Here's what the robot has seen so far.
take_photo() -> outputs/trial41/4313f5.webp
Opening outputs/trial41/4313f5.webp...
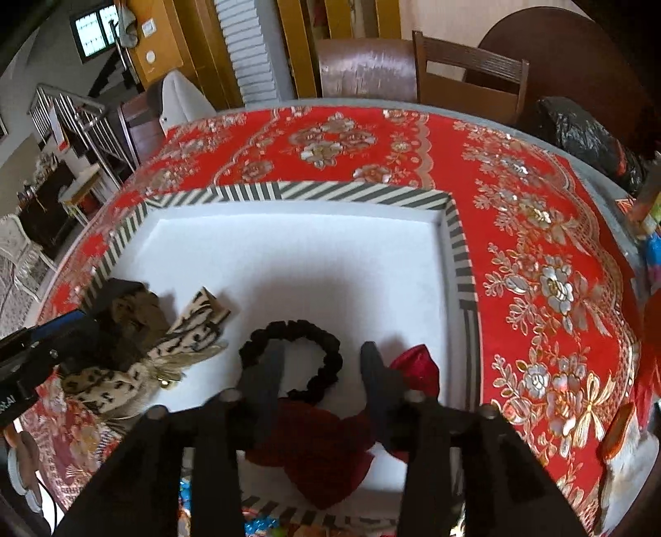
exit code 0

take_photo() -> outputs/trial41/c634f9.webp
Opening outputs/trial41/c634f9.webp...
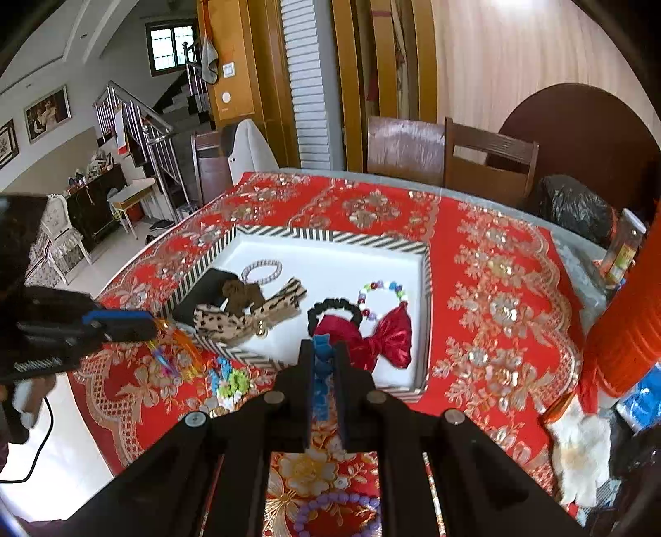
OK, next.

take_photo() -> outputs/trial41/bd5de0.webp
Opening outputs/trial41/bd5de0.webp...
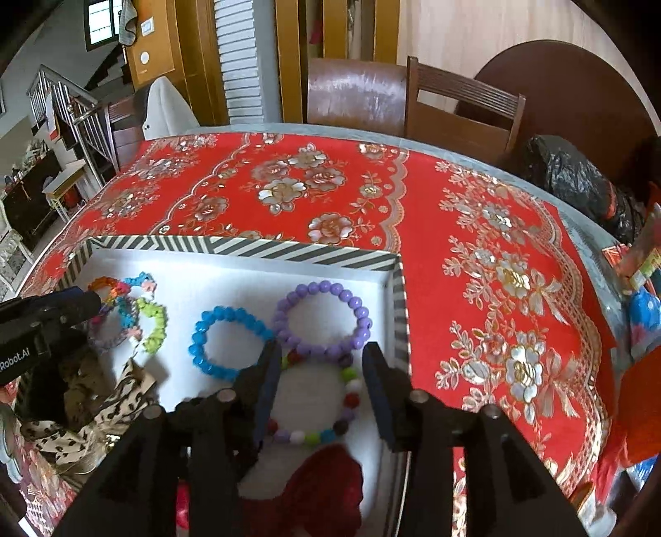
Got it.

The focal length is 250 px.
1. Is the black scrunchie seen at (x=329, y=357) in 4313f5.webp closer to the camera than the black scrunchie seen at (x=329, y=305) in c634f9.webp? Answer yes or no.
yes
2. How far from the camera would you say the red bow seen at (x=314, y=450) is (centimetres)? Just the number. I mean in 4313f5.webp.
10.2
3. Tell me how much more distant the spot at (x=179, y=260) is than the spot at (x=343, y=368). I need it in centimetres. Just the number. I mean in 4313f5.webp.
6.9
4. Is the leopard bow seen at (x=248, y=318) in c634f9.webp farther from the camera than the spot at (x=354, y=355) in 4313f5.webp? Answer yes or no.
yes
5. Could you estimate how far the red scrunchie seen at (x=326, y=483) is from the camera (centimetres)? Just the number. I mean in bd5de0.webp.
9.0
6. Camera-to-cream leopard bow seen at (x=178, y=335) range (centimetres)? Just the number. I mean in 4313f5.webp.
14.5
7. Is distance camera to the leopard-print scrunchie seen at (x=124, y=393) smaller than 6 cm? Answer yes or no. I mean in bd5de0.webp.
no
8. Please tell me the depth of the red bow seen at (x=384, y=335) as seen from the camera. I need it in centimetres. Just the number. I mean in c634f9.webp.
25.6
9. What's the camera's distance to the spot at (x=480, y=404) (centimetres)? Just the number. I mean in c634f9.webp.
20.2
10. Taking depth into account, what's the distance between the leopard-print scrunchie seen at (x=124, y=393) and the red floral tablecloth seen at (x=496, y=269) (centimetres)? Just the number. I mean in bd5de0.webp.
32.9
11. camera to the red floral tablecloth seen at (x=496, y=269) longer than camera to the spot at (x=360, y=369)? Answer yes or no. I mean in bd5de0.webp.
yes
